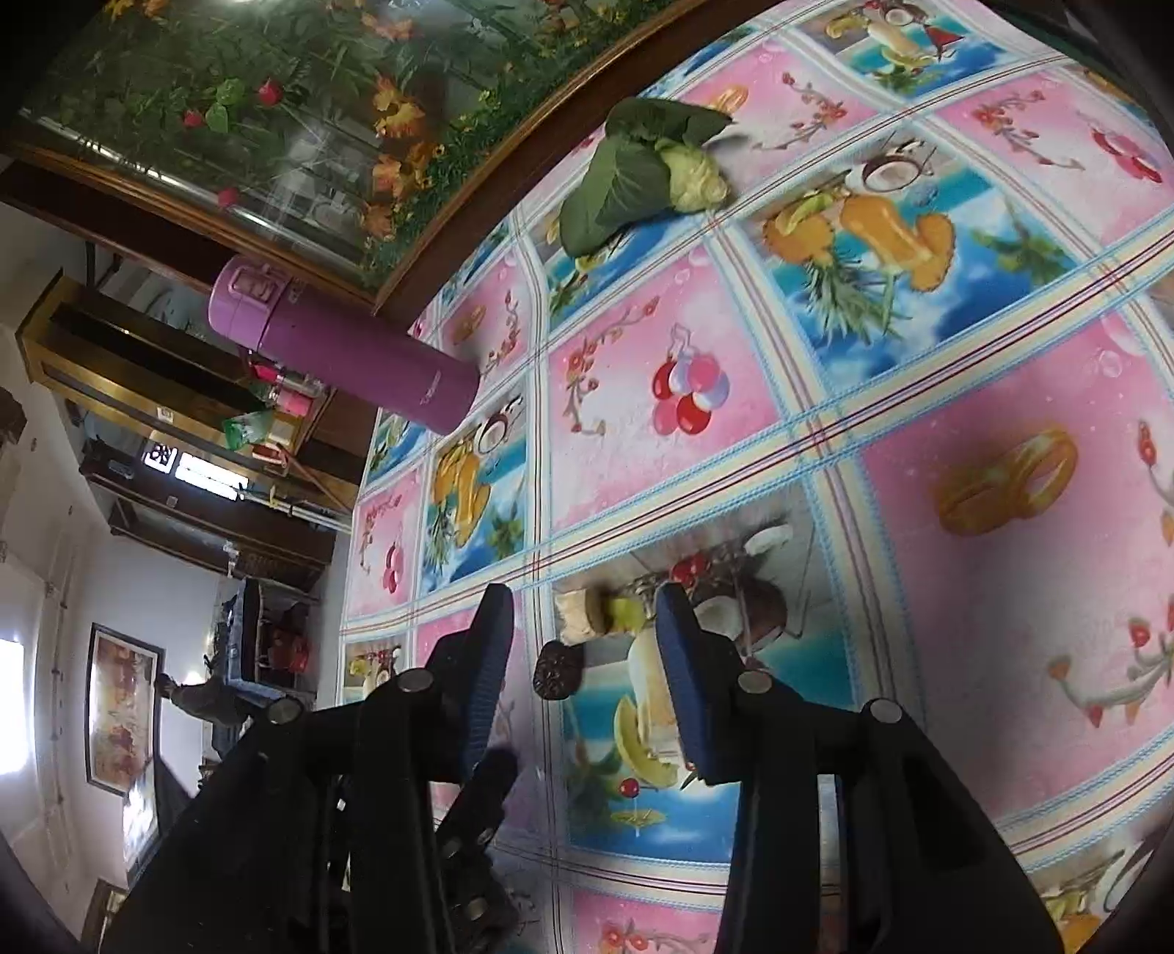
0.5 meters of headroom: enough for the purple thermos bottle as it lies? yes
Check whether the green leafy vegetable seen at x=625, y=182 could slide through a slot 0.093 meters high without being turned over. yes
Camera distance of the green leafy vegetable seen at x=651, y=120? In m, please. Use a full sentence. Looking through the camera, the green leafy vegetable seen at x=651, y=120 is about 0.190 meters away.
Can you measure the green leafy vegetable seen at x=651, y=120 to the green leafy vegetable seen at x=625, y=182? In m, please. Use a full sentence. Between the green leafy vegetable seen at x=651, y=120 and the green leafy vegetable seen at x=625, y=182, the distance is 0.043 meters.
